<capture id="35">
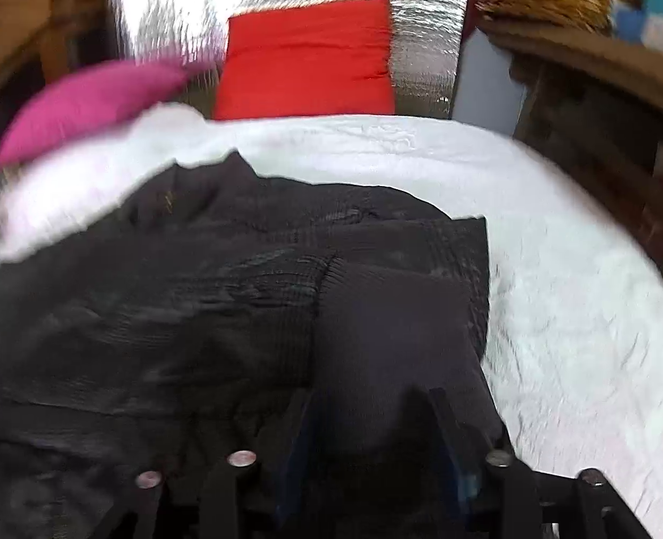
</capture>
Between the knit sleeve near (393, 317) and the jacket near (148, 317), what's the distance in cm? 15.0 cm
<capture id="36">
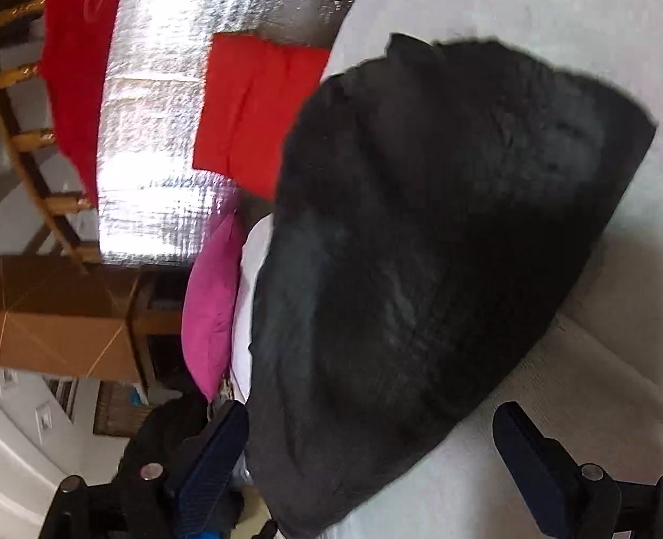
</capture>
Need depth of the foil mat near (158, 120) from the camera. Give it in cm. 78.4 cm
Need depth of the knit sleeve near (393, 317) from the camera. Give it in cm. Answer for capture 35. 15.8 cm
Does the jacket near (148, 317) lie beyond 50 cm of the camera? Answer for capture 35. no
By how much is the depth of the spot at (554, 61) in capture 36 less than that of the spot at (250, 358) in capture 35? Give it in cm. 6.6 cm
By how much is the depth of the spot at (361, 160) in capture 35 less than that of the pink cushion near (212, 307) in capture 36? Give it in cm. 27.4 cm
